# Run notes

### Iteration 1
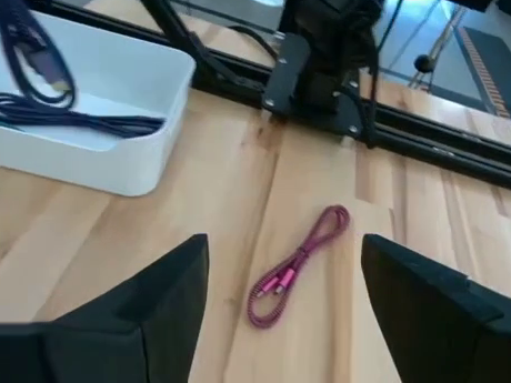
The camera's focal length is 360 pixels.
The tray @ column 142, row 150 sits 211 millimetres from the gripper's fingertips.

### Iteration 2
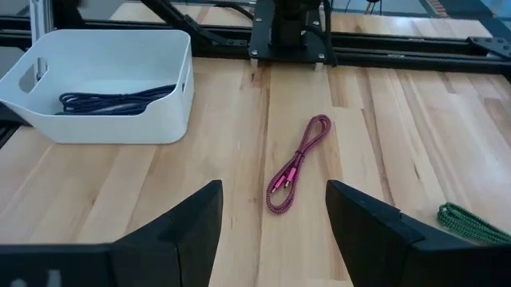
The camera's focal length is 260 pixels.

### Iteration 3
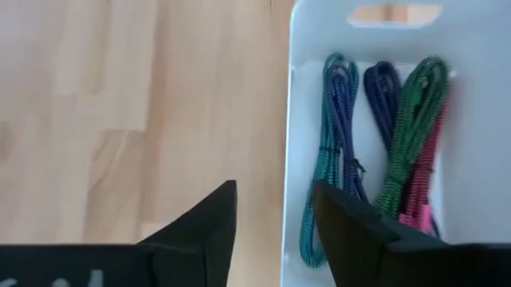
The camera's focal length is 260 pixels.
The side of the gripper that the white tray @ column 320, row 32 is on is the right.

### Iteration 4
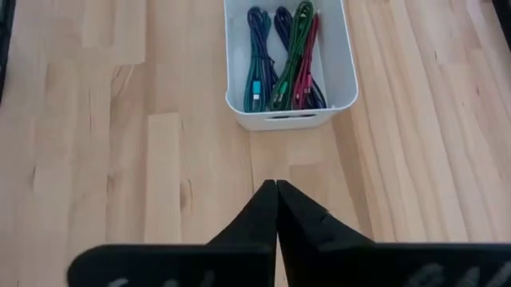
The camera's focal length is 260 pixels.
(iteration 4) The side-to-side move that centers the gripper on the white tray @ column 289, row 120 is 31 millimetres right.
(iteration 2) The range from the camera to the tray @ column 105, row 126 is 297 millimetres.
